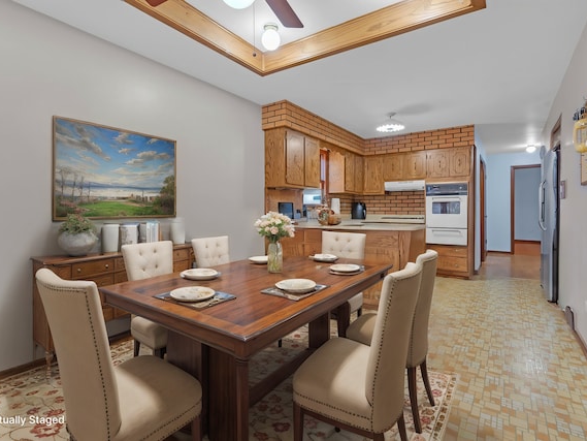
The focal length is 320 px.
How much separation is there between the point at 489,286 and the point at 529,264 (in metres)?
2.50

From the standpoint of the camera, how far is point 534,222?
7.98 m

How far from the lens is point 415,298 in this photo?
1.32 m

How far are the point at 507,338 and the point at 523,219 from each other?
6.68 metres

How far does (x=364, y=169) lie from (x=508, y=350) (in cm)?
440

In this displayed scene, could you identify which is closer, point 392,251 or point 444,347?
point 444,347

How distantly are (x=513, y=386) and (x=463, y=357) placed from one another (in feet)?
1.40

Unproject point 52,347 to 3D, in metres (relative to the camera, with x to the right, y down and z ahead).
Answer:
(-1.69, 0.89, 2.29)

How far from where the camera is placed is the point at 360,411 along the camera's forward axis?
1229 mm

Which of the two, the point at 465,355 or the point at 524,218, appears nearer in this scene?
the point at 465,355

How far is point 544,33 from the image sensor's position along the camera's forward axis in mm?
2541

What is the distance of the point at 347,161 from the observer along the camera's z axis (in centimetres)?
592

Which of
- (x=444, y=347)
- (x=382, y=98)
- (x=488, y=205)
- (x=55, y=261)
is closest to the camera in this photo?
(x=55, y=261)

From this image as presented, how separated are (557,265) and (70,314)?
4.66m

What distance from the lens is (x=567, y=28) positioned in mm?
2479

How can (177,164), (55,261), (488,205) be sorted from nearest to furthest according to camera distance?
1. (55,261)
2. (177,164)
3. (488,205)

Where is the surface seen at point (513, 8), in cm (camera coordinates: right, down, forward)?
(155, -149, 224)

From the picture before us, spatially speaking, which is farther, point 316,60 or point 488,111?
point 488,111

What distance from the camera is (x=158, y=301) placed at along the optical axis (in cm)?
154

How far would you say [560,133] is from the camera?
3.59 m

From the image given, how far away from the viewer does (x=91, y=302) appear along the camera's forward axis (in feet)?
3.45

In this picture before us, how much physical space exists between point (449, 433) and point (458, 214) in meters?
4.19

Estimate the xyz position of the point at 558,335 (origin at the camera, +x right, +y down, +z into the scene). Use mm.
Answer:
(2441, 1054, 2909)
